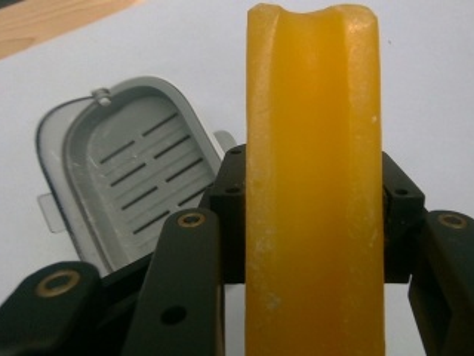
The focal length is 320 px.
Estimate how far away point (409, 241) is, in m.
0.08
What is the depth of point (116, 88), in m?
0.18
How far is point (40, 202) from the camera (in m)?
0.14
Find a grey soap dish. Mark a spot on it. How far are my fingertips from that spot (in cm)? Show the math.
Where the fingertips would meet: pixel (297, 164), depth ≈ 10.8 cm
Grey soap dish: pixel (131, 153), depth ≈ 19.2 cm
Ahead = object depth - fingertip depth = 19.2 - 10.8 = 8.4 cm
Right of the fingertips ≈ -9.6 cm
Down from the fingertips ≈ -1.0 cm
Distance = √(ahead² + right² + down²) = √(8.4² + (-9.6)² + (-1.0)²) = 12.8 cm
